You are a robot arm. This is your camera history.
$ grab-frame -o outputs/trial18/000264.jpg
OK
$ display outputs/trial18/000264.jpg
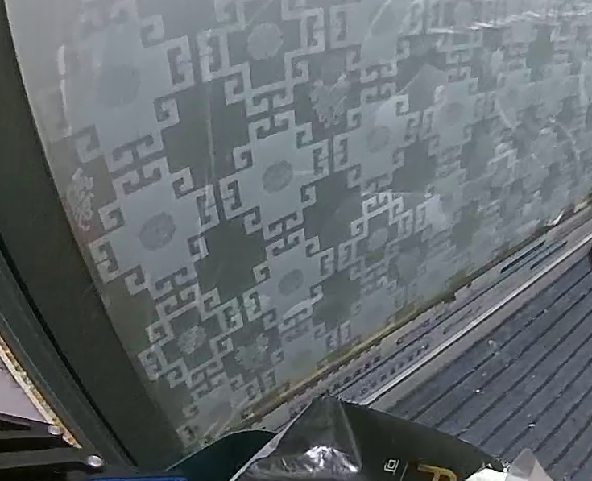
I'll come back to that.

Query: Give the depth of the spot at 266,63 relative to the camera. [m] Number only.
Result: 0.356
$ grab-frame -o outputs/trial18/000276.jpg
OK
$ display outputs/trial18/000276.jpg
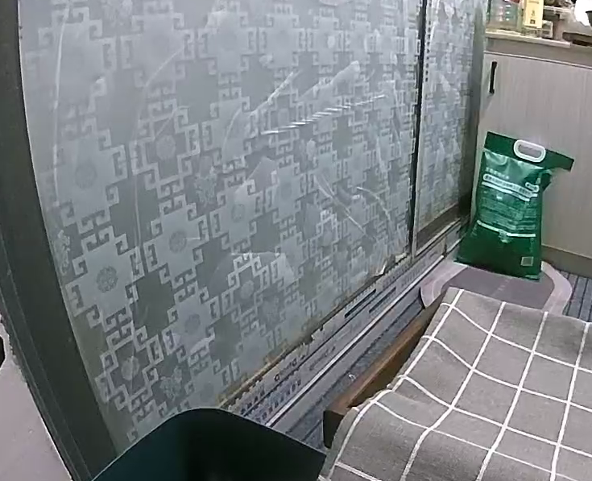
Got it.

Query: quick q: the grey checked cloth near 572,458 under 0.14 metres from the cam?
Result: No.
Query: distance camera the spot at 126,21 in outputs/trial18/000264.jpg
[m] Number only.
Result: 0.280
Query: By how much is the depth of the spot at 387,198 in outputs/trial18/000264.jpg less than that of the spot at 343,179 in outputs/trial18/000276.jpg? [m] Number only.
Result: 0.393
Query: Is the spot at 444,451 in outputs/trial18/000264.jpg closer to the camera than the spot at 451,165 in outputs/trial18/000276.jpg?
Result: Yes.
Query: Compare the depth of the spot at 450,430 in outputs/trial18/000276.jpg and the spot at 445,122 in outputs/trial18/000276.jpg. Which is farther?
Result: spot at 445,122 in outputs/trial18/000276.jpg
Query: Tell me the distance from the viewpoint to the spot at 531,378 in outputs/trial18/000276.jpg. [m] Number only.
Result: 0.276
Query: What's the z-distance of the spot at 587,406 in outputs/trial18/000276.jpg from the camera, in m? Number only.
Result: 0.247
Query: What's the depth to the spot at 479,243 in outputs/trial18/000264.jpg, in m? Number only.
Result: 0.681
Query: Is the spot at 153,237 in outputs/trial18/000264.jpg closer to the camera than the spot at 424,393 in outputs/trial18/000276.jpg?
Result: No.
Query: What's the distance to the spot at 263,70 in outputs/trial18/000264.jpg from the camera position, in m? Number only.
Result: 0.357
